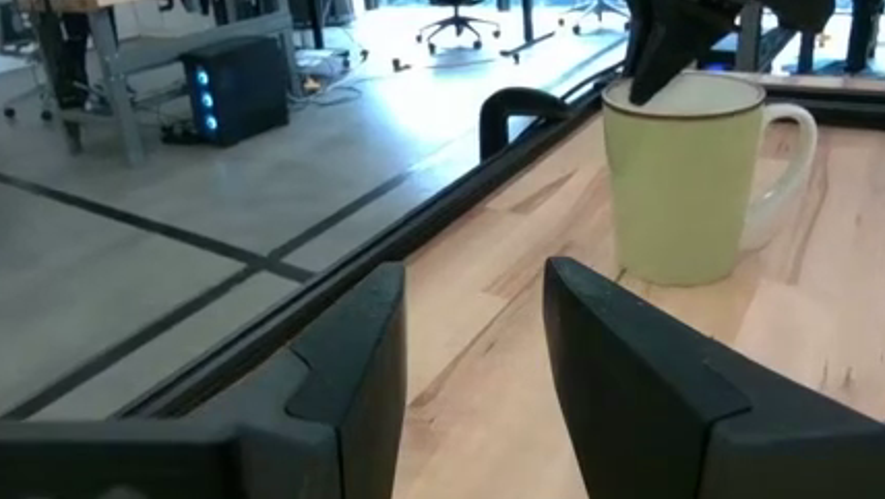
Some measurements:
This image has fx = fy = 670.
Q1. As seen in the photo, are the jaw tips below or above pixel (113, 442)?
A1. The jaw tips appear above pixel (113, 442) in the photo.

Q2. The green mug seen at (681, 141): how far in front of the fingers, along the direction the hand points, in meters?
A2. Looks like 0.284 m.

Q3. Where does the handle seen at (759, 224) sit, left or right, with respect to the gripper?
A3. Right, no doubt.

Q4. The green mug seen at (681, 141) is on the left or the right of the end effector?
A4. Looks like right.

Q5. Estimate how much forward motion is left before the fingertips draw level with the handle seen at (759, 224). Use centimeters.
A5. I'd say 33.1 cm.

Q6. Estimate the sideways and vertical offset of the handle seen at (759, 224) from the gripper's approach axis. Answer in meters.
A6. The sideways and vertical offset from the gripper's axis to the handle seen at (759, 224) is 0.234 m to the right and 0.138 m down.

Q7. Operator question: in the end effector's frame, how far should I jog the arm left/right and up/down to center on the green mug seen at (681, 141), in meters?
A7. Go 0.150 m to the right and 0.063 m down.

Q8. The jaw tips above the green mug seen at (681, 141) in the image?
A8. No.

